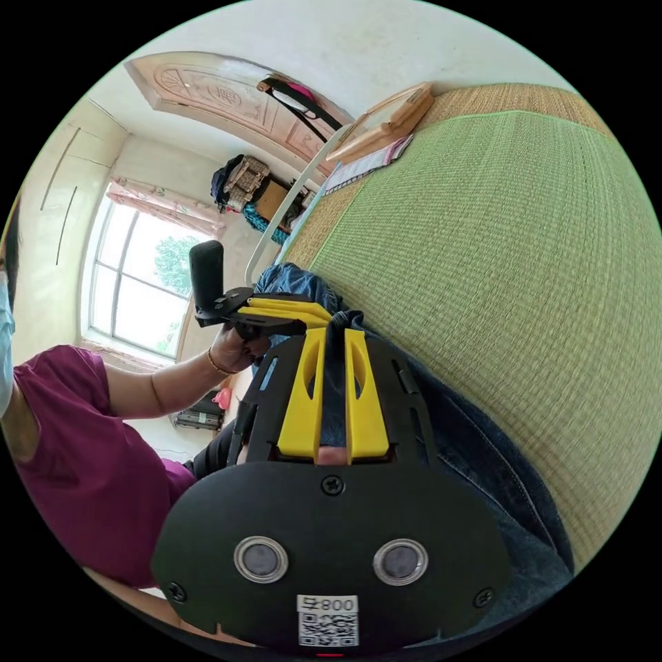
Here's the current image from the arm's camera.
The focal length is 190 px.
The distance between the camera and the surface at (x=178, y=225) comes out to 2.01 m.
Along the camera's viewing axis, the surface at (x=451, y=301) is 0.19 m out.
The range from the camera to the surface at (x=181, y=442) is 2.70 m.
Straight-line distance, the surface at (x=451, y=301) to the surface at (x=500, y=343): 0.07 m.
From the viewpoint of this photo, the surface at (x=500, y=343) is 0.14 m away.
